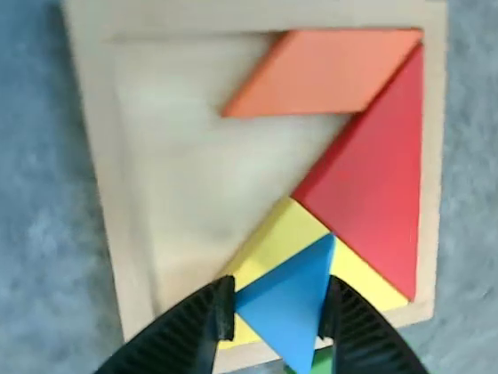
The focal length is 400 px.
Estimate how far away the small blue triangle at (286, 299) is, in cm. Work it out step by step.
Actual span ≈ 2.4 cm
Opposite edges: (240, 290), (321, 307)
Span in pixels = √((321 - 240)² + (307 - 290)²) = 83 px
Depth = focal length × actual span / span in pixels = 400 × 2.4 / 83 = 11.6 cm
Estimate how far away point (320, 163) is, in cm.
14.0
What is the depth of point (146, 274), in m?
0.13
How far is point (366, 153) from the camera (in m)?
0.14
